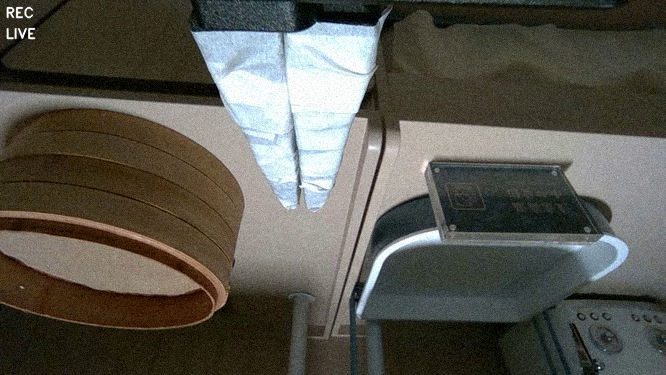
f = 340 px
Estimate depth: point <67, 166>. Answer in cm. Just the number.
30.1
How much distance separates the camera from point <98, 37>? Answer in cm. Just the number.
41.5
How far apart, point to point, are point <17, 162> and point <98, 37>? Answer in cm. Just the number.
19.7
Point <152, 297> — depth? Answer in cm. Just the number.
46.7
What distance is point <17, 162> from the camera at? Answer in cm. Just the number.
30.3
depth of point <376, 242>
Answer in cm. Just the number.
47.3
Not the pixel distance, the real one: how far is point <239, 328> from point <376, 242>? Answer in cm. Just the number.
48.8
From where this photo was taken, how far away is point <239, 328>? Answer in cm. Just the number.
78.4
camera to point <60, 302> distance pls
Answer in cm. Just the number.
41.9
